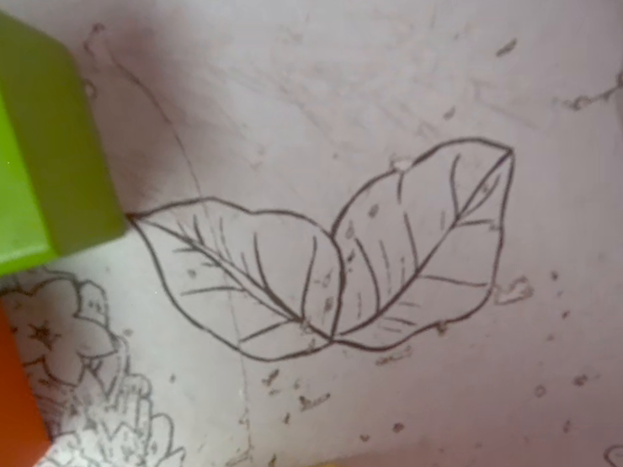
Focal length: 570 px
**Give the depth of the spot at pixel <462, 341> relative to the camera. Use cm.**
10.3 centimetres.

**How far back from the lens is the spot at pixel <601, 230> (cm)?**
10.1 centimetres.

**What's the depth of the spot at pixel <383, 87> in this frame (cm)?**
10.0 centimetres.

**depth from camera for the spot at pixel <229, 396>
Use cm.**
10.3 centimetres.

**In three-dimensional space, how far apart are the spot at pixel <598, 256> and the spot at pixel <229, 396> (cm)?**
7.0 centimetres.

**How far is it from the spot at pixel <602, 283> over to the spot at pixel <601, 230> (cm)?**
0.9 centimetres.

**what depth is the spot at pixel <100, 320> at
Use cm.**
10.2 centimetres.

